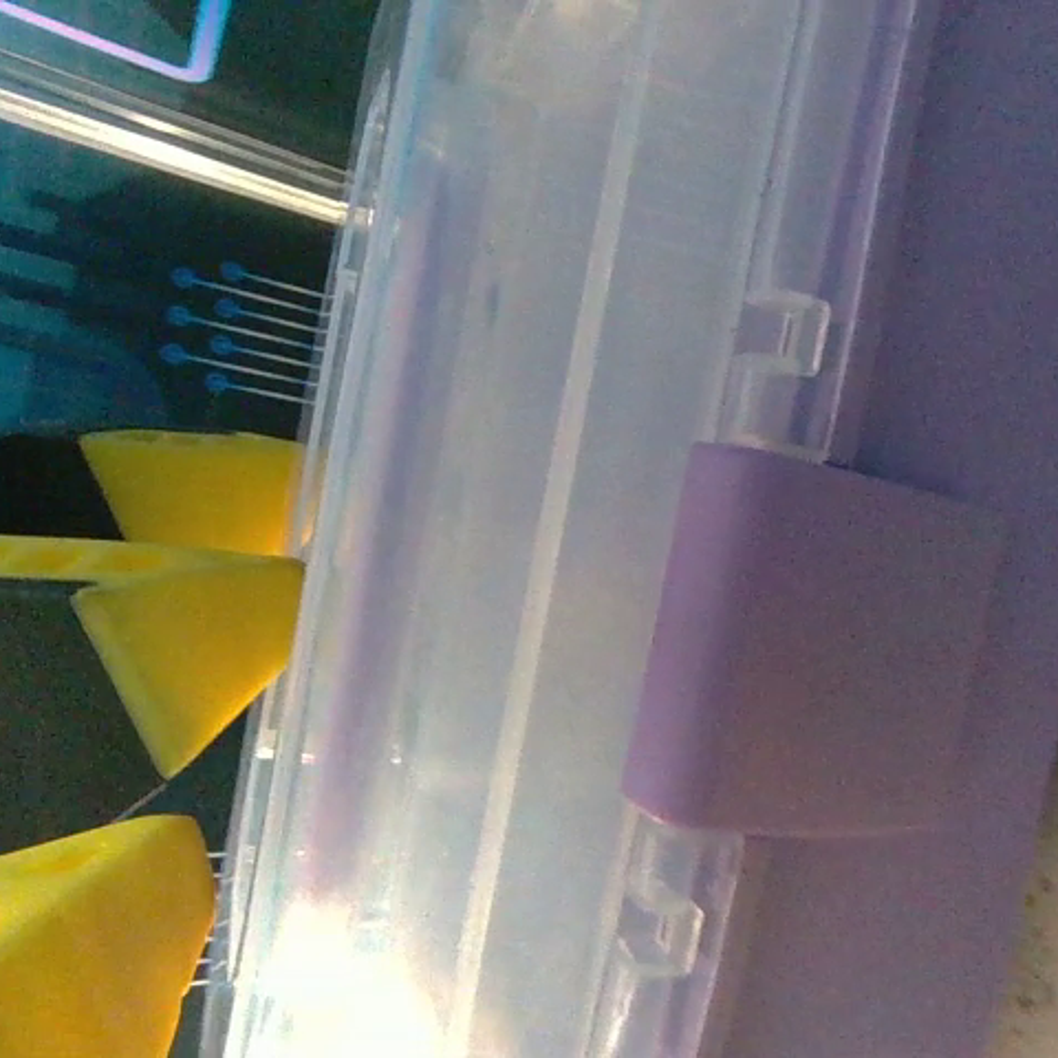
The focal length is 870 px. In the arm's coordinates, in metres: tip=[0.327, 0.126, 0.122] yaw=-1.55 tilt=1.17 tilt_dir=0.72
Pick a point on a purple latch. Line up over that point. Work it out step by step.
Purple latch: pixel (818, 640)
Where the gripper would land: (766, 854)
Offset right in the image ≈ 0.010 m
Offset up in the image ≈ 0.025 m
Image right, in the arm's axes = (cos(yaw), sin(yaw)) = (cos(-1.55), sin(-1.55)) = (0.021, -1.000)
Image up, in the arm's axes = (-sin(yaw), cos(yaw)) = (1.000, 0.021)
Move = offset right × image right + offset up × image up = 0.010 × (0.021, -1.000) + 0.025 × (1.000, 0.021) = (0.025, -0.009) m
Target = tip + move = (0.327, 0.126) + (0.025, -0.009) = (0.352, 0.117) m
Length of the move = √(0.025² + (-0.009)²) = 0.027 m
Lined up before moving (within 0.02 m)? 0.027 ≥ 0.02, so no
